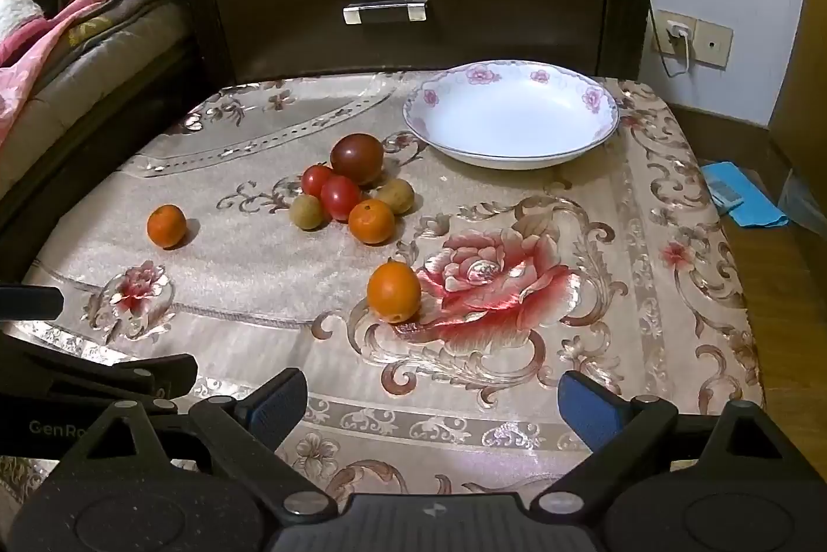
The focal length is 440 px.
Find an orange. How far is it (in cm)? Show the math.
Pixel: (394, 291)
Edges: (374, 271), (415, 312)
Size in pixels = √((415 - 374)² + (312 - 271)²) = 58 px
Physical size ≈ 3.3 cm
Depth = focal length · physical size / size in pixels = 440 · 3.3 / 58 = 25.0 cm
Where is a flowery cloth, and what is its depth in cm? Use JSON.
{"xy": [596, 265], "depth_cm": 26.2}
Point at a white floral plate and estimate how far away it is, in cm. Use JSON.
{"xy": [498, 114], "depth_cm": 38.0}
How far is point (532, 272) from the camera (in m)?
0.264
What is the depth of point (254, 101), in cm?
46.4
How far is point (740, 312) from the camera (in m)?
0.223
